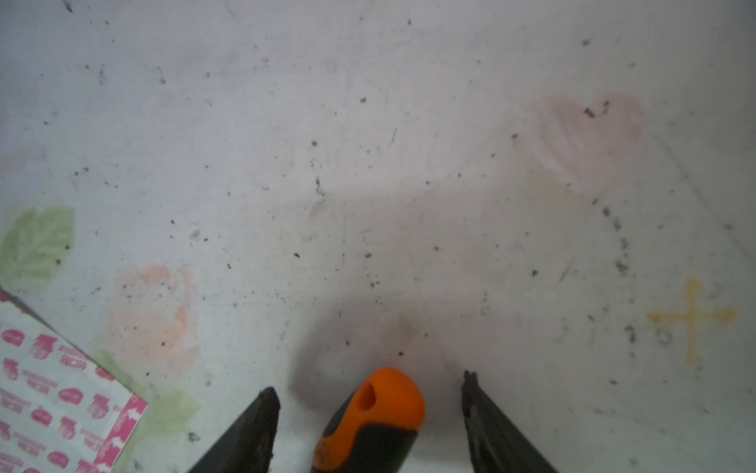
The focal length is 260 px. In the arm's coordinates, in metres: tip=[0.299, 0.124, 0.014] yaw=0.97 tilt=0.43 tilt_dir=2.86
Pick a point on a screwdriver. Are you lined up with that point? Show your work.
Screwdriver: at (368, 436)
Where the gripper would land: (368, 399)
Offset right in the picture ≈ 0.003 m
Offset up in the picture ≈ -0.002 m
Picture right, in the arm's axes = (cos(yaw), sin(yaw)) = (cos(0.97), sin(0.97)) = (0.565, 0.825)
Picture up, in the arm's axes = (-sin(yaw), cos(yaw)) = (-0.825, 0.565)
Move = offset right × picture right + offset up × picture up = 0.003 × (0.565, 0.825) + (-0.002) × (-0.825, 0.565) = (0.003, 0.001) m
Goal = tip + move = (0.299, 0.124) + (0.003, 0.001) = (0.302, 0.125) m
Length of the move = √(0.003² + 0.001²) = 0.003 m
Lined up (within 0.02 m)? 0.003 < 0.02, so yes
